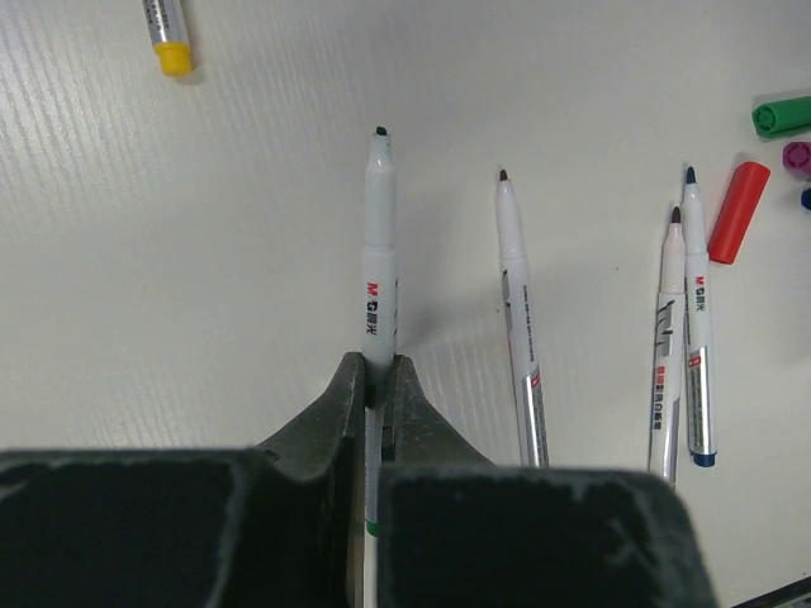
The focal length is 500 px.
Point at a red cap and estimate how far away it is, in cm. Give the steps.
Location: (750, 177)
Edge pixels: (715, 261), (756, 163)
Apparent span = √((756 - 715)² + (261 - 163)²) = 106 px
Real span ≈ 4.3 cm
Distance from the camera = focal length · real span / apparent span = 500 · 4.3 / 106 = 20.3 cm
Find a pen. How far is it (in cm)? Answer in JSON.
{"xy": [522, 336], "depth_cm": 19.5}
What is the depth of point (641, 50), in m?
0.191
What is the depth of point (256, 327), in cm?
17.8
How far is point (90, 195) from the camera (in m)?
0.159
